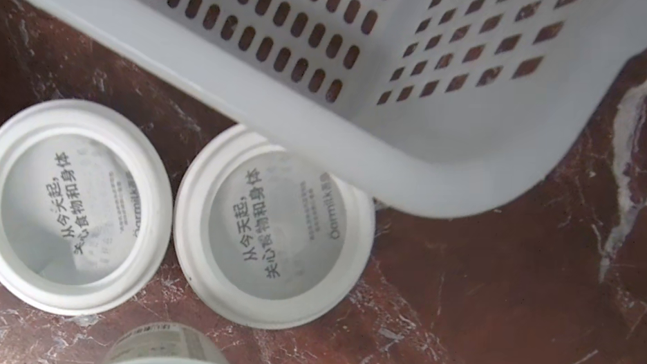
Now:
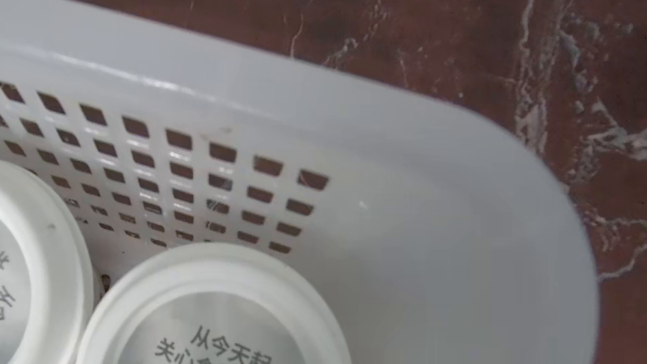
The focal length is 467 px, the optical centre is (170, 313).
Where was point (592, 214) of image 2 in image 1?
out of view
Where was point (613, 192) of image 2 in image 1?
out of view
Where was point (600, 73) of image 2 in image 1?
out of view
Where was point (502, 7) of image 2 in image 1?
out of view
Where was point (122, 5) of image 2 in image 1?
out of view
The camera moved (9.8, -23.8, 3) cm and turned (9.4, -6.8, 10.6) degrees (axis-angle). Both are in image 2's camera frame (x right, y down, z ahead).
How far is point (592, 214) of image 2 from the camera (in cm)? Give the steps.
Same point in image 1: out of view, so can't triangulate
Depth by eye: about 17.8 cm
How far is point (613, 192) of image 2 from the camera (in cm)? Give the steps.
Same point in image 1: out of view, so can't triangulate
Depth by eye: about 17.7 cm
